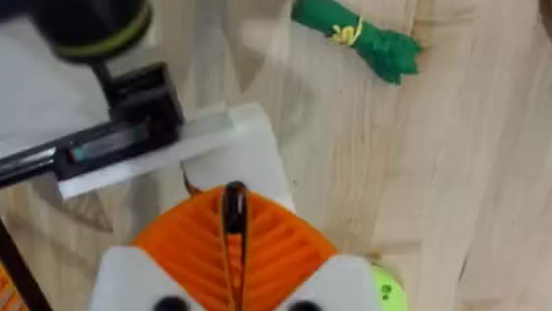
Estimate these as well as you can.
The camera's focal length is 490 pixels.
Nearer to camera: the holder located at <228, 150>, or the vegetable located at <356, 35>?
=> the holder
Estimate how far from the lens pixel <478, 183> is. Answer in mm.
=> ~435 mm
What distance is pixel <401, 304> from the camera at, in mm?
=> ~442 mm
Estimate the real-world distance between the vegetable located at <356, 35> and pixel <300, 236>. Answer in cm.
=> ~21.7 cm
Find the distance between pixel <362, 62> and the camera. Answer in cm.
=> ~38.3 cm
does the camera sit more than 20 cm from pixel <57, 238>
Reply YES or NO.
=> YES
